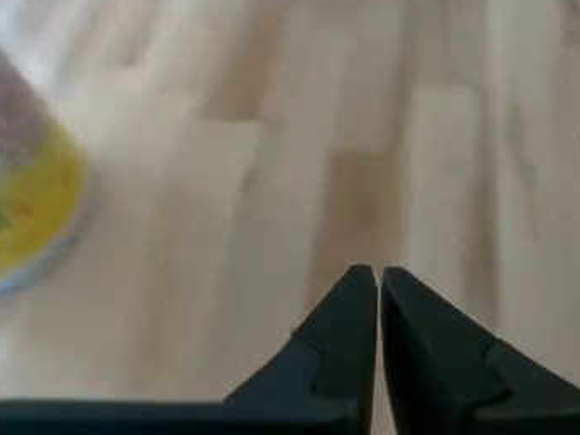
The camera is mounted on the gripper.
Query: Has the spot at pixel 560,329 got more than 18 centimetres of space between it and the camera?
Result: Yes
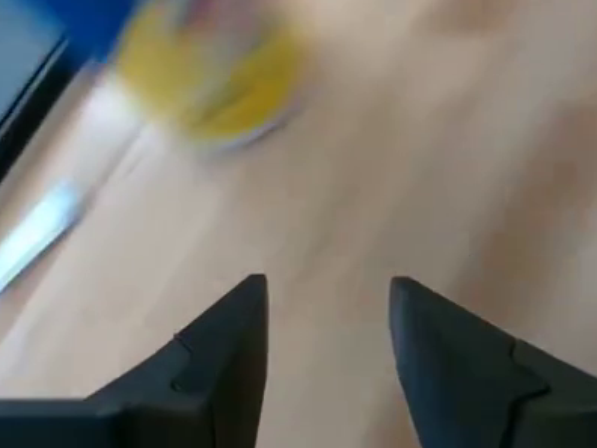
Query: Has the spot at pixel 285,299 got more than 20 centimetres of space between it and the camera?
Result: Yes
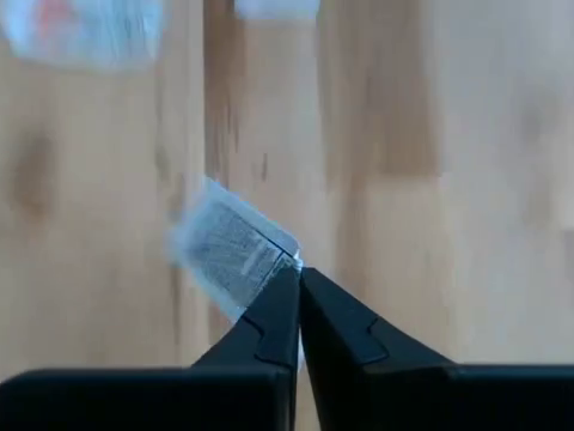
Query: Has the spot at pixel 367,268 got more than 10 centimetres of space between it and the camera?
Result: Yes
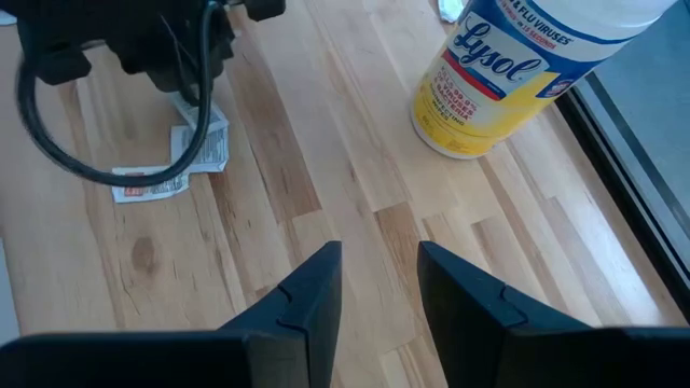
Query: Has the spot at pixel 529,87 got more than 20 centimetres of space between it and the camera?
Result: Yes
